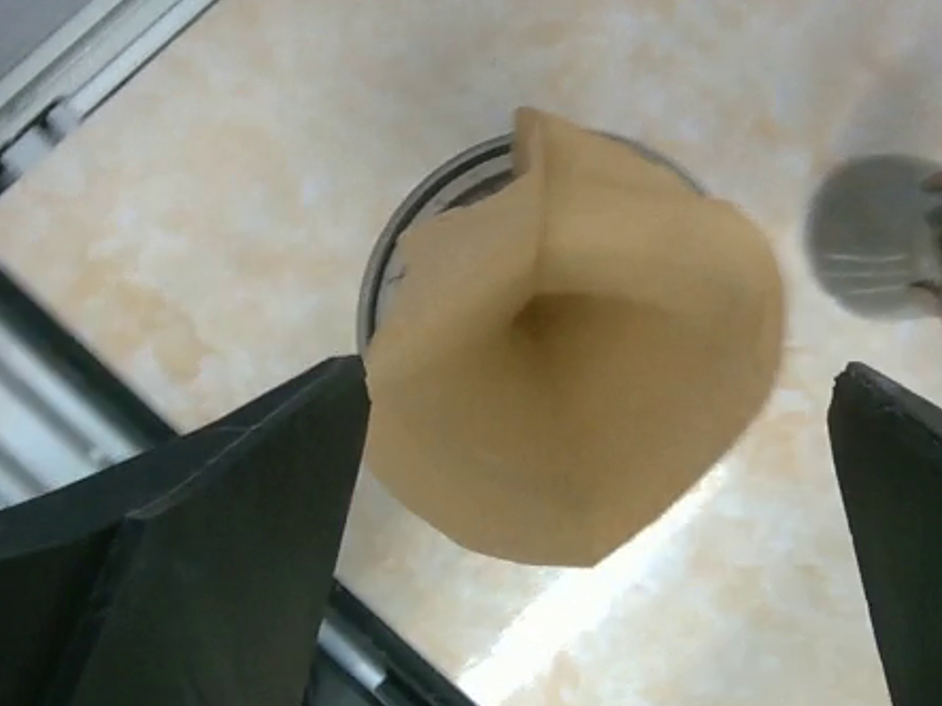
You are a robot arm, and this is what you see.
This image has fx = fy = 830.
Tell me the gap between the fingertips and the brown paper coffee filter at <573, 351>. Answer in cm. My estimate: 12.5 cm.
